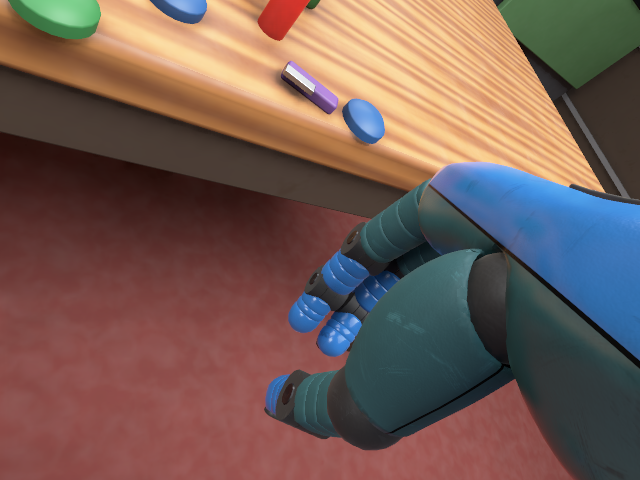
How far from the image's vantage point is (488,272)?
8.2 centimetres

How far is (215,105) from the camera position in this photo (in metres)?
0.31

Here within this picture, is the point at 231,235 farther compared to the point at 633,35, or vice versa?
the point at 633,35

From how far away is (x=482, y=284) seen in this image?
0.08 metres

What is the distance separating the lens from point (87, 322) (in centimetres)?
90.4

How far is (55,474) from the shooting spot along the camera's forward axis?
757 millimetres

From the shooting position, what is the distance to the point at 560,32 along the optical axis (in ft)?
8.18

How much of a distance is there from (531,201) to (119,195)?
3.766 feet

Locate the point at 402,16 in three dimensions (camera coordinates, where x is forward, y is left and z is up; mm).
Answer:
(614, -118, 319)

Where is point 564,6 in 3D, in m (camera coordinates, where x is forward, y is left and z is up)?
(2.335, -1.327, 1.268)

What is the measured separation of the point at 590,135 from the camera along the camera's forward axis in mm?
2927

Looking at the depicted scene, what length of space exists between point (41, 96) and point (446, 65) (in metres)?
0.53

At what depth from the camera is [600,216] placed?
0.07 m

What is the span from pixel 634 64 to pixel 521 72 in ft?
8.42

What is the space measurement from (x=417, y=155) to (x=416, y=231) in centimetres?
30.8

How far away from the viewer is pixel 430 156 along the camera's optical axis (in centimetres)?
44.9

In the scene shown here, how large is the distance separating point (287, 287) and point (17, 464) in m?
0.73

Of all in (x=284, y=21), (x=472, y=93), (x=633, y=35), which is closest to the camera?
(x=284, y=21)

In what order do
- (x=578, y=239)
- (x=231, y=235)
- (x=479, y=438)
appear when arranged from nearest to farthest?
(x=578, y=239) → (x=231, y=235) → (x=479, y=438)

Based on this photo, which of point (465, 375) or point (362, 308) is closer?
point (465, 375)

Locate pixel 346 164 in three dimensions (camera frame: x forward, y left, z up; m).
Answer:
(0.407, -0.025, 0.072)

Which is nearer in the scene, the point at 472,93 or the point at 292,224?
the point at 472,93

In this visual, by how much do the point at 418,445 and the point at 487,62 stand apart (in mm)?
1081
